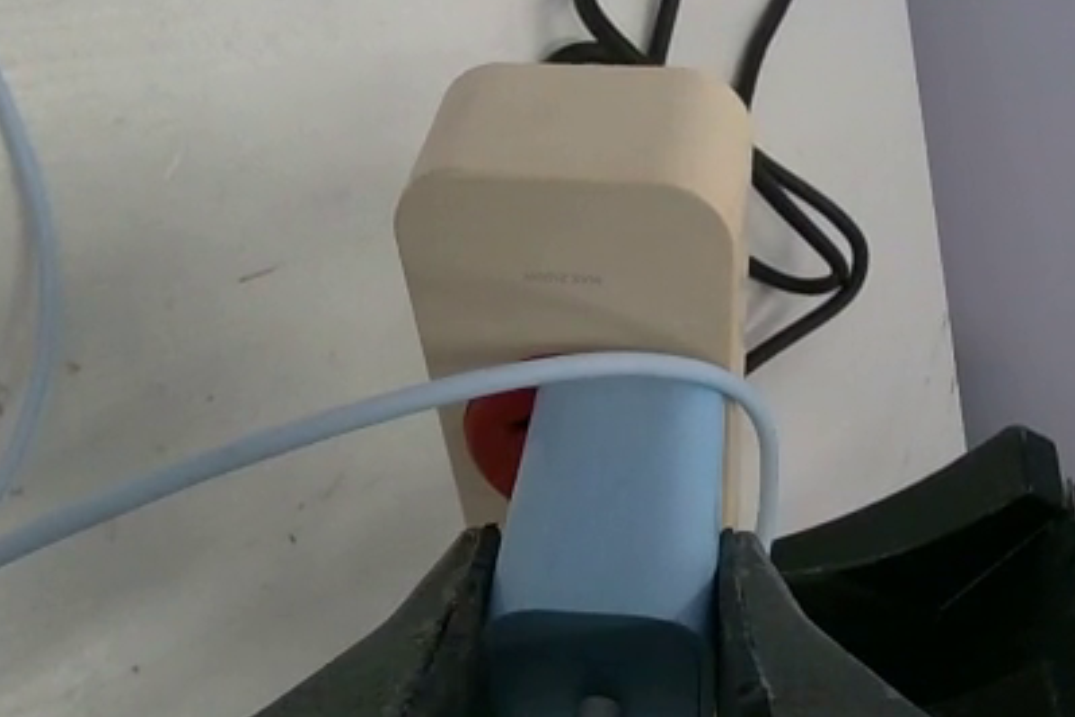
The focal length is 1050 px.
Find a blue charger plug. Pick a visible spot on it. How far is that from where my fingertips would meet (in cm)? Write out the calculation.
Where the fingertips would meet: pixel (616, 544), depth: about 14.8 cm
Blue charger plug: pixel (607, 564), depth: about 12.1 cm
Forward = object depth - fingertip depth = 12.1 - 14.8 = -2.7 cm
Right of the fingertips: about 0.0 cm
Down from the fingertips: about -0.2 cm
Total distance = sqrt(forward^2 + right^2 + down^2) = sqrt((-2.7)^2 + 0.0^2 + (-0.2)^2) = 2.7 cm
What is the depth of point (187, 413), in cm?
24.0
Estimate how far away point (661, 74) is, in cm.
14.6
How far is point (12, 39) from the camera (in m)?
0.209
